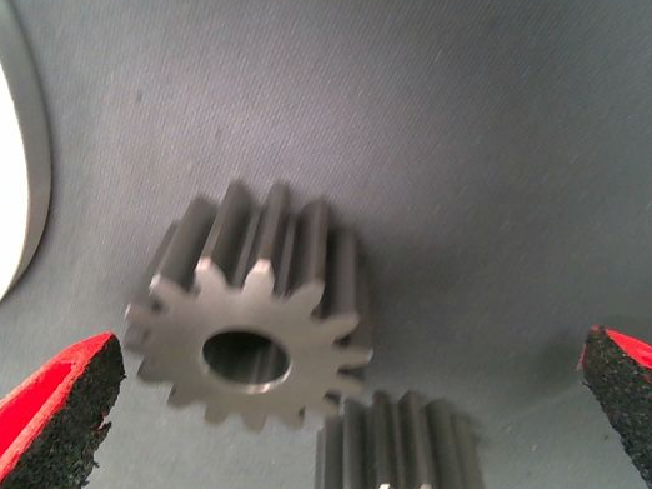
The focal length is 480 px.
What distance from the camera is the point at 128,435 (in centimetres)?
13.8

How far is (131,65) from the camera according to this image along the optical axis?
0.250 ft

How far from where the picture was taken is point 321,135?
0.083 m

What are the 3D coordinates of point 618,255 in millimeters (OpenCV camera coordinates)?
(57, 2, 95)

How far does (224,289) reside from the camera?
0.238ft

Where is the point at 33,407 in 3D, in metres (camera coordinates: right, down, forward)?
(-0.045, 0.025, 0.072)

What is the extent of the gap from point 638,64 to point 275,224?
6.2 cm

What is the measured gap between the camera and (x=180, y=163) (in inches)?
3.40

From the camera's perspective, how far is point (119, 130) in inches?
3.25

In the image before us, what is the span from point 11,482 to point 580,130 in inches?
3.89

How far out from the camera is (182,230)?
8.2 cm

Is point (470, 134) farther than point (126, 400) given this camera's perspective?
No

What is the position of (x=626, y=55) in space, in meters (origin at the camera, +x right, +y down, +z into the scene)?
(0.046, -0.029, 0.074)

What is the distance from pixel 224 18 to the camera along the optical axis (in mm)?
72

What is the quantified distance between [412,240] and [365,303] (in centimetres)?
1.7

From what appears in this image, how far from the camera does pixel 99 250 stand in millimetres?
98

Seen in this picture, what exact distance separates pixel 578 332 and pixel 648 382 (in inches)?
1.09

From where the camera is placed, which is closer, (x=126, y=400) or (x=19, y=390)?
(x=19, y=390)

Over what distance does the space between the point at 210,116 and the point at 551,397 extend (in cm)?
10.4

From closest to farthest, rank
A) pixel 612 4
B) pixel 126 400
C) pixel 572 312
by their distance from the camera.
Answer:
pixel 612 4, pixel 572 312, pixel 126 400

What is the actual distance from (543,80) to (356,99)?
0.030 m

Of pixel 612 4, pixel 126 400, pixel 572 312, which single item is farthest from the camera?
pixel 126 400

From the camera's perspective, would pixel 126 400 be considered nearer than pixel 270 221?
No
